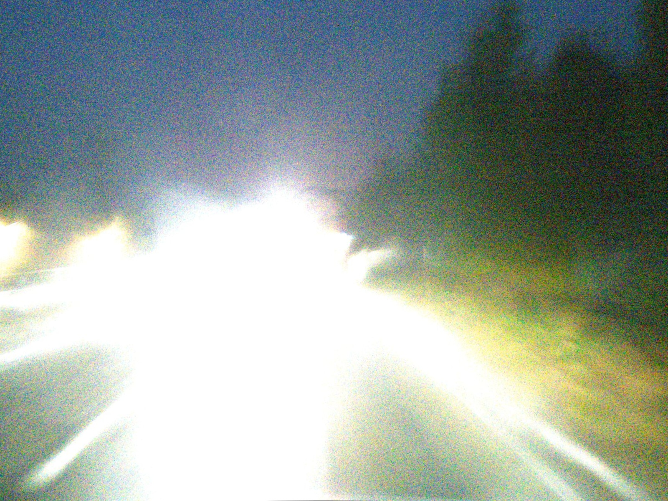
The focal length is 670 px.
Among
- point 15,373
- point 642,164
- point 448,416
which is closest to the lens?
point 448,416

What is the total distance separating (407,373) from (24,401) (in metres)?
4.15

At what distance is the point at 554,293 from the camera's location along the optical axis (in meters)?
13.2

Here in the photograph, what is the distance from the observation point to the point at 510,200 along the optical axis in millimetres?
17287

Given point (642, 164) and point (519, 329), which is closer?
point (519, 329)

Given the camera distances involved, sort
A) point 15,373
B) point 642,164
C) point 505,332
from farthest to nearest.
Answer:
point 642,164 → point 505,332 → point 15,373

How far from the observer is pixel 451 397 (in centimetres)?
687

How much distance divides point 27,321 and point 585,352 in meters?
11.3

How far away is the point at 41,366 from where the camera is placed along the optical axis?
8775 millimetres

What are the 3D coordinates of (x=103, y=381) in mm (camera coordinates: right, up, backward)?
(-2555, -1381, -7420)

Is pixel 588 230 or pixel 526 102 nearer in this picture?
pixel 588 230

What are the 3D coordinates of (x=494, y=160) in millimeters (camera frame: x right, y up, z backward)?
(4423, 2367, -18651)

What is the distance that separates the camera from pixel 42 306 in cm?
1768

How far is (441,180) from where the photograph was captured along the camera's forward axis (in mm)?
22607

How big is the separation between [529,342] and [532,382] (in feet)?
7.14

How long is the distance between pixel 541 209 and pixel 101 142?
59.5ft

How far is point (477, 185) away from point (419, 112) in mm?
3498

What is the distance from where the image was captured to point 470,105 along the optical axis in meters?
18.7

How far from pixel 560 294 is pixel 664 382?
8491 mm

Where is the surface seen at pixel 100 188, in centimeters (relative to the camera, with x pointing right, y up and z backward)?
(-930, 237, -2664)

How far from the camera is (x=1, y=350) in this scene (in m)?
10.4

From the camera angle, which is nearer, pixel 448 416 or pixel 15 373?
pixel 448 416

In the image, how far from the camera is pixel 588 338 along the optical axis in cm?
781
